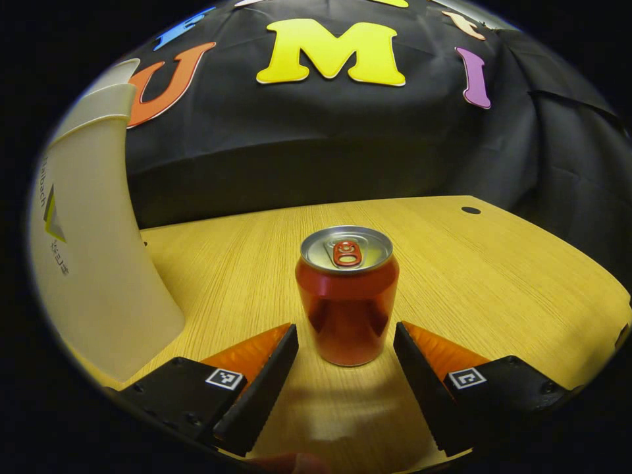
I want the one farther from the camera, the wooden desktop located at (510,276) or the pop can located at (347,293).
The wooden desktop, I'd say.
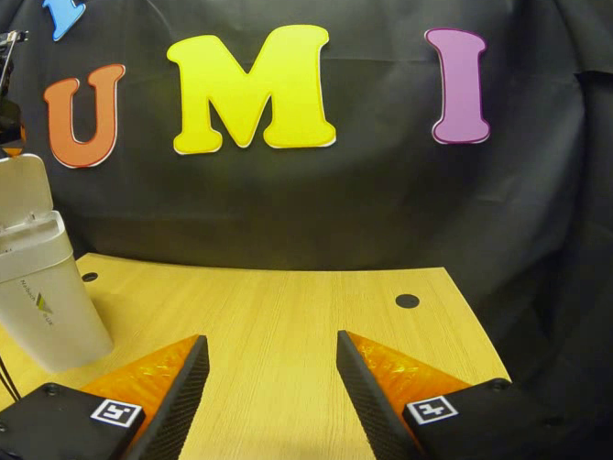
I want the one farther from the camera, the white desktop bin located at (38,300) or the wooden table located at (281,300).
The wooden table, I'd say.
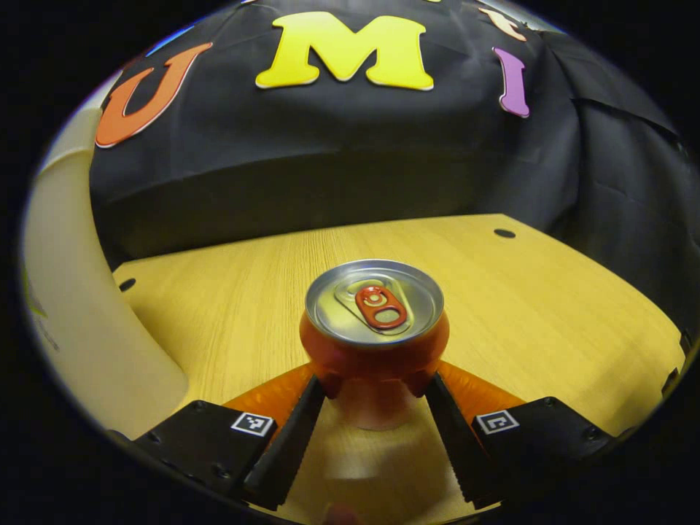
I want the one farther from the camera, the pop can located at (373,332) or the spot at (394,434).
The spot at (394,434), I'd say.
